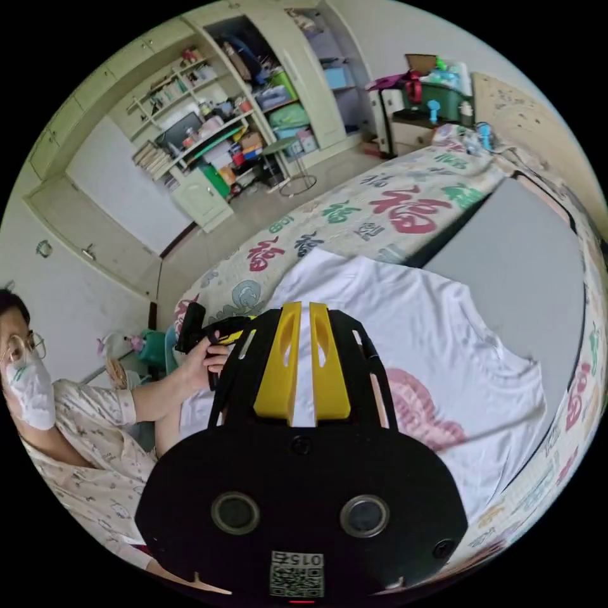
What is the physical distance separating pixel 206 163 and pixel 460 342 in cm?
289.7

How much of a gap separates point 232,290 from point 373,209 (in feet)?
1.727

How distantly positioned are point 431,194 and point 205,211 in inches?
97.04

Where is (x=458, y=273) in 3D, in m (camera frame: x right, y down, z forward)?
(0.342, -0.085, 0.310)

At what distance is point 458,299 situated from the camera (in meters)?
0.284

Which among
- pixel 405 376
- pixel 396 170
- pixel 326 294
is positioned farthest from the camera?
pixel 396 170

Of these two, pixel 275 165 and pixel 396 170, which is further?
pixel 275 165

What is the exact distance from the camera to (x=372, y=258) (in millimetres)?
420

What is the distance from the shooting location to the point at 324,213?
0.574 metres

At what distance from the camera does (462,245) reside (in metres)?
0.332

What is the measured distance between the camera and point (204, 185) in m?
1.700

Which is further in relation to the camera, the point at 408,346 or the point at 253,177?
the point at 253,177

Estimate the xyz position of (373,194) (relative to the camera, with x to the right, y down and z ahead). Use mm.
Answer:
(250, -424, 546)

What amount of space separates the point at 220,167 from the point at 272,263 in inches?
93.06

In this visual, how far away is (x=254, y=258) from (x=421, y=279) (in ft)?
1.620

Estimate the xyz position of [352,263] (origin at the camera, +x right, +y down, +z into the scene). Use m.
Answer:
(0.119, -0.120, 0.432)

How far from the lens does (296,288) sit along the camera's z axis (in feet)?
1.506

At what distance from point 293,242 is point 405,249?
0.332 metres

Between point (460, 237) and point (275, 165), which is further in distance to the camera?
point (275, 165)

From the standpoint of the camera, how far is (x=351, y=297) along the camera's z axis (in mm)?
387

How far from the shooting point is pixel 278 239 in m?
0.586

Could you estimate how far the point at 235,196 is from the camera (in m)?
2.390

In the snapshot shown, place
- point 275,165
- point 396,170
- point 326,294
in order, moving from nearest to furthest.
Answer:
point 326,294 < point 396,170 < point 275,165
